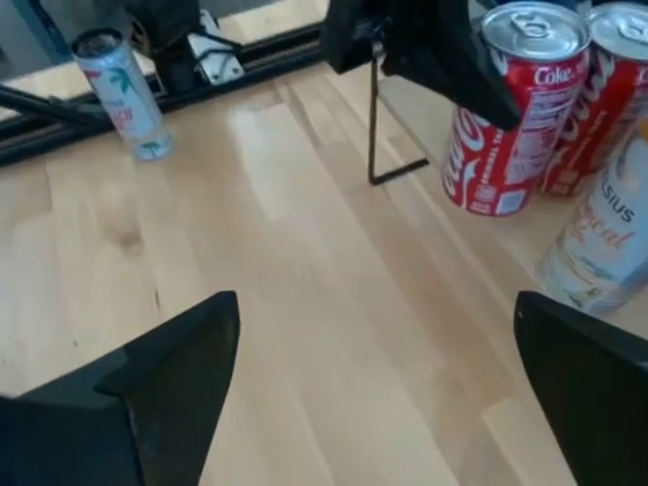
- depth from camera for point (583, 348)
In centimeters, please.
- Close to 8.0 cm.
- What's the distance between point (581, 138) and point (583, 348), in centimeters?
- That's roughly 25.9 cm.
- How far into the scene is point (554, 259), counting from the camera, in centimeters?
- It's about 27.8 cm away.
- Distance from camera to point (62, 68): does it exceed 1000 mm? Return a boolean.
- False
